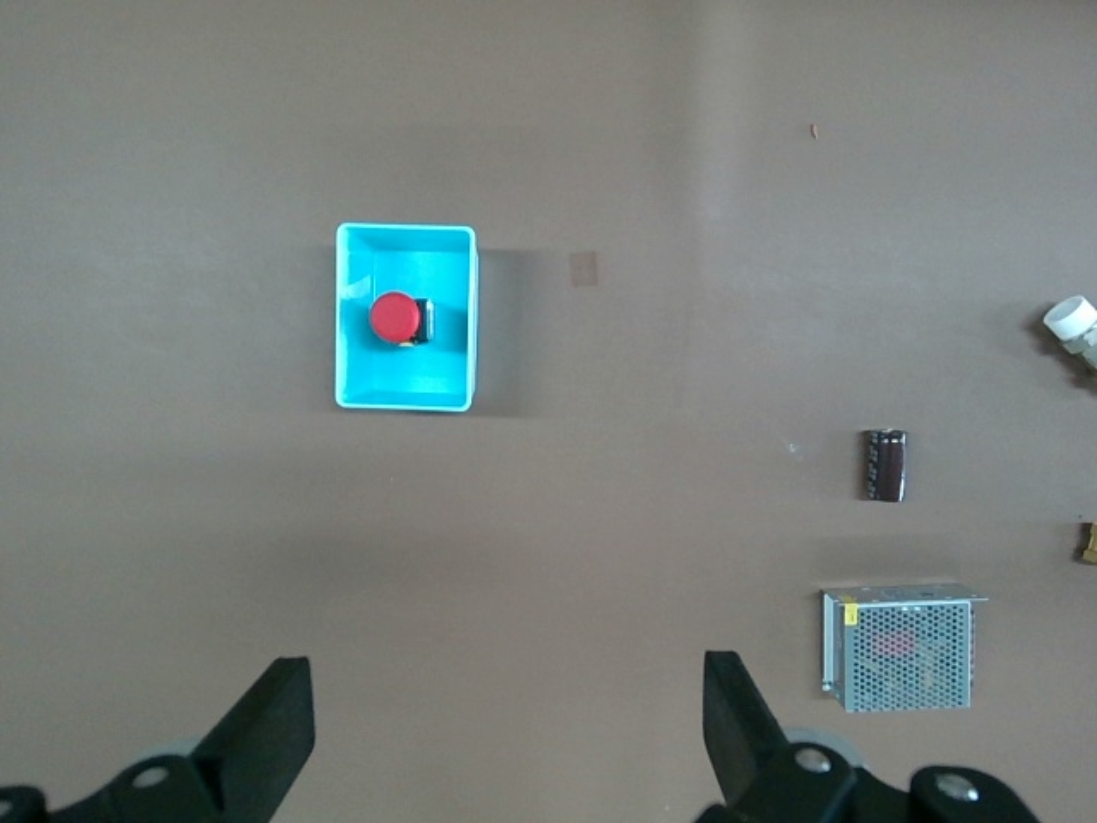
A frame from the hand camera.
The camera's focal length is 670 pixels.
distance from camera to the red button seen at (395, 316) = 51.4 cm
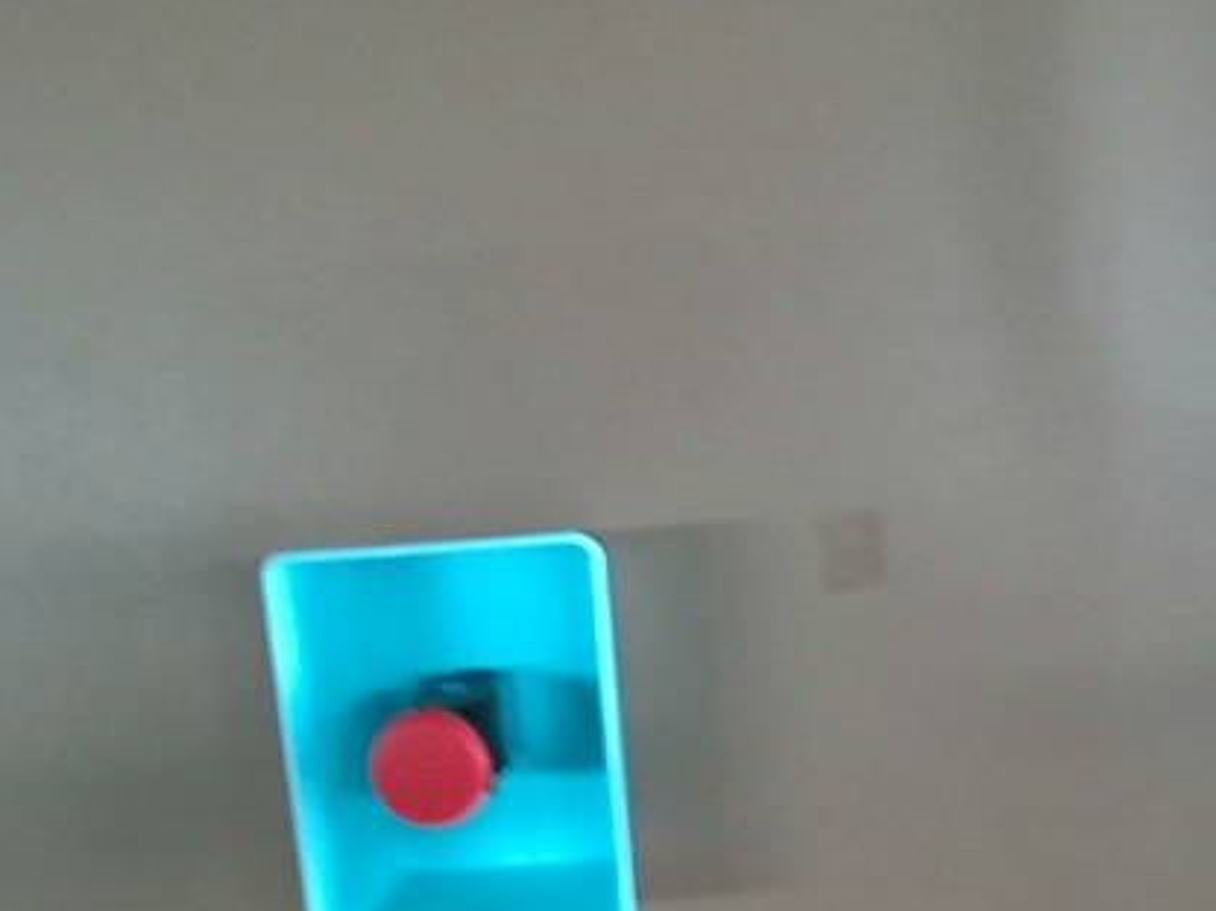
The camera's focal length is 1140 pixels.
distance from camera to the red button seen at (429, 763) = 36.3 cm
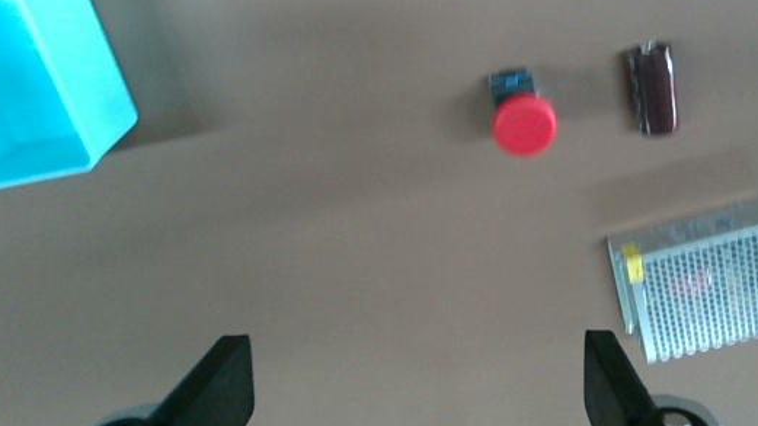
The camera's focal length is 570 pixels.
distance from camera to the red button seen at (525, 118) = 33.5 cm
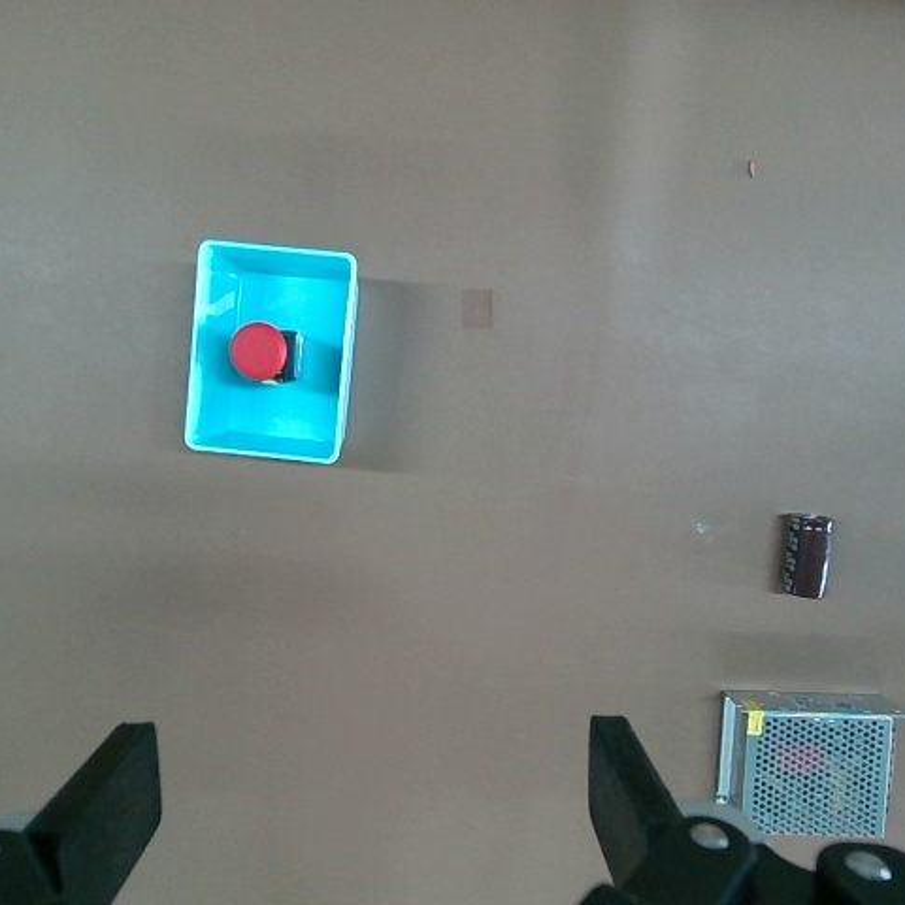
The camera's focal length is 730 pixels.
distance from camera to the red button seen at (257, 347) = 49.3 cm
